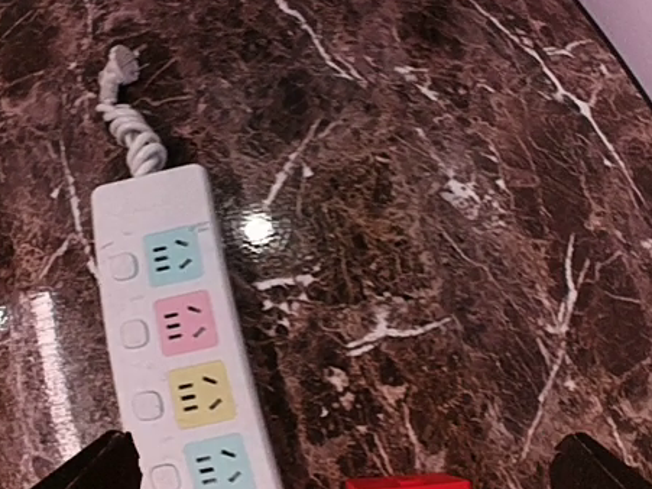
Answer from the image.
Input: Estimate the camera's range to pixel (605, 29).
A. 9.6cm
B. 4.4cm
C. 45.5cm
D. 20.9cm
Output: C. 45.5cm
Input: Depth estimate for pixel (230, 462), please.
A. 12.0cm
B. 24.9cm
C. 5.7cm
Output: B. 24.9cm
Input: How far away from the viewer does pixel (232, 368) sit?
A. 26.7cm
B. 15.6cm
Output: A. 26.7cm
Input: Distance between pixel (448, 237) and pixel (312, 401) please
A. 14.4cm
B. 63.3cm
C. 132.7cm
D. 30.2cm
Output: A. 14.4cm
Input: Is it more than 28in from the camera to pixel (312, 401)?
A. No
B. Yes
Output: A. No
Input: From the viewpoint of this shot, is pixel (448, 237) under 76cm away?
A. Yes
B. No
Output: A. Yes
